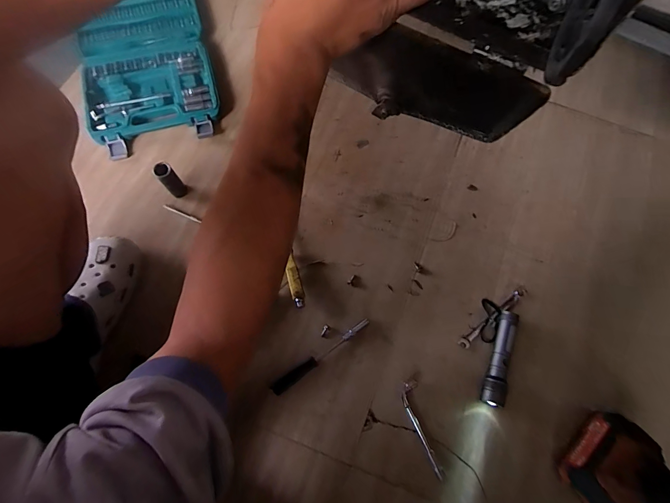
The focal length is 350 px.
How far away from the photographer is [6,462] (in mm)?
210

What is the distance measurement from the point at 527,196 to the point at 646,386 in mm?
350

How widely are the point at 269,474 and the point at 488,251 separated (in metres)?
0.49

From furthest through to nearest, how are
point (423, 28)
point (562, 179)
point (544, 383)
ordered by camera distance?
point (562, 179)
point (544, 383)
point (423, 28)

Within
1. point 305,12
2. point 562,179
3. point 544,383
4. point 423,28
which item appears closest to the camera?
point 305,12

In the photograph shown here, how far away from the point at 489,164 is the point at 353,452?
553mm

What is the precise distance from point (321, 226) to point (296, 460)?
0.37 meters

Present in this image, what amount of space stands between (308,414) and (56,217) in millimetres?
406

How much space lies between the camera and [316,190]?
653mm

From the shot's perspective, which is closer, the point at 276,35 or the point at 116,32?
the point at 276,35

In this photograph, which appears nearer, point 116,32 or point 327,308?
point 327,308

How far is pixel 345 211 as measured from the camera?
2.117ft

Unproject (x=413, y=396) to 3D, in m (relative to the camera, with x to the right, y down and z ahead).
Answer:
(0.115, 0.214, 0.524)

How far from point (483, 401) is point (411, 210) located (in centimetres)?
33.0

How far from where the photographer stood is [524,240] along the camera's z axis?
62.8 cm

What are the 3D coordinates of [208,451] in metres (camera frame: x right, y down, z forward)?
(-0.080, 0.126, 0.224)

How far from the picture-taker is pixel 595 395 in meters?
0.55

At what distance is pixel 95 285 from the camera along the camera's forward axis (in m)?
0.53

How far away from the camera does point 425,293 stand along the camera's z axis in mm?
594

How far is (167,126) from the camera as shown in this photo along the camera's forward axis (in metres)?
0.66

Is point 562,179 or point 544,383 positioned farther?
point 562,179

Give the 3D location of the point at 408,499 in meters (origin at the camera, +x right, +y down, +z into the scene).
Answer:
(0.113, 0.381, 0.545)

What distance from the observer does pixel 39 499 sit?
0.582ft
